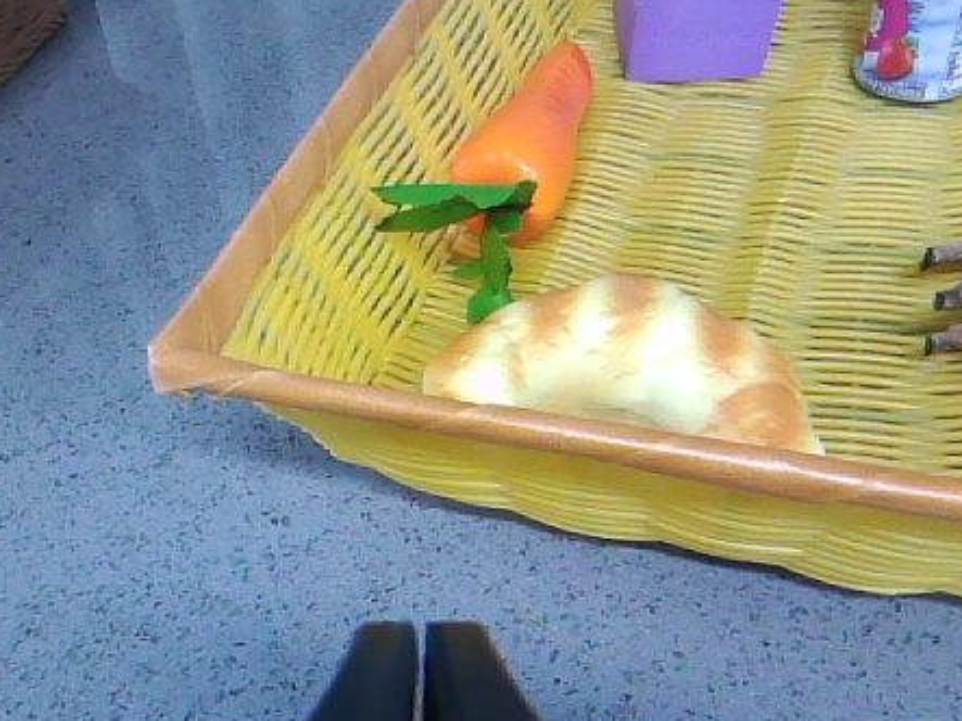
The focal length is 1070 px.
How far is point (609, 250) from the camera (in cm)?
39.4
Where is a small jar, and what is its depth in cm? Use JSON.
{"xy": [930, 20], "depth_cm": 41.2}
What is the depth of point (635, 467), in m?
0.238
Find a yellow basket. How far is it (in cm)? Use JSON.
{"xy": [789, 194], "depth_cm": 40.8}
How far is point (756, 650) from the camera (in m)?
0.284
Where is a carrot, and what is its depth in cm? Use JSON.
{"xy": [528, 133], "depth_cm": 37.7}
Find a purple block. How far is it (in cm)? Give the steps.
Pixel: (698, 7)
Edges: (617, 13), (776, 13)
Apparent span = 776 - 617 = 159 px
True span ~ 6.4 cm
Distance from the camera = focal length * true span / apparent span = 1070 * 6.4 / 159 = 43.1 cm
